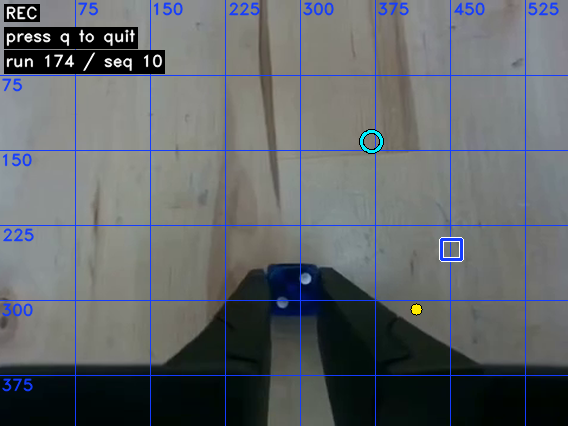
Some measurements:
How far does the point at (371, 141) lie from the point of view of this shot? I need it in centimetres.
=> 11.7 cm.
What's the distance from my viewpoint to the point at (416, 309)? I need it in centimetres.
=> 11.0 cm.
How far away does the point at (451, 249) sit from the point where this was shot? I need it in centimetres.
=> 11.3 cm.
